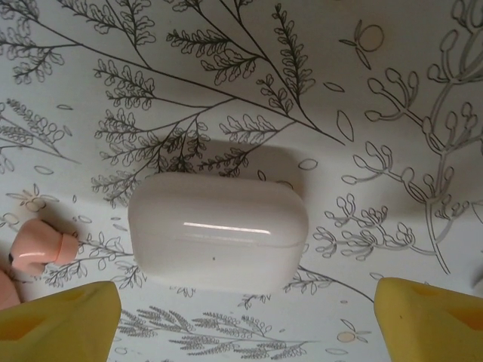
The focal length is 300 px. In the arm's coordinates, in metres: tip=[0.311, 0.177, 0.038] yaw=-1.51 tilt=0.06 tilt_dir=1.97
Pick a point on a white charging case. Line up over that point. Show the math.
White charging case: at (217, 230)
Spot straight below the gripper: (248, 280)
Gap right in the picture ≈ -0.009 m
Gap up in the picture ≈ 0.021 m
Picture right, in the arm's axes = (cos(yaw), sin(yaw)) = (cos(-1.51), sin(-1.51)) = (0.061, -0.998)
Picture up, in the arm's axes = (-sin(yaw), cos(yaw)) = (0.998, 0.061)
Move = gap right * picture right + gap up * picture up = -0.009 * (0.061, -0.998) + 0.021 * (0.998, 0.061) = (0.020, 0.010) m
Goal = tip + move = (0.311, 0.177) + (0.020, 0.010) = (0.331, 0.187) m
Distance to move = sqrt(0.020^2 + 0.010^2) = 0.022 m
Lined up to begin with (within 0.02 m)? 0.022 >= 0.02, so no
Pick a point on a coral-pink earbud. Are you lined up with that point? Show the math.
Coral-pink earbud: at (41, 251)
Spot straight below the gripper: (248, 280)
Gap right in the picture ≈ -0.077 m
Gap up in the picture ≈ 0.003 m
Picture right, in the arm's axes = (cos(yaw), sin(yaw)) = (cos(-1.51), sin(-1.51)) = (0.061, -0.998)
Picture up, in the arm's axes = (-sin(yaw), cos(yaw)) = (0.998, 0.061)
Move = gap right * picture right + gap up * picture up = -0.077 * (0.061, -0.998) + 0.003 * (0.998, 0.061) = (-0.002, 0.077) m
Goal = tip + move = (0.311, 0.177) + (-0.002, 0.077) = (0.309, 0.254) m
Distance to move = sqrt((-0.002)^2 + 0.077^2) = 0.077 m
Lined up (within 0.02 m)? 0.077 >= 0.02, so no
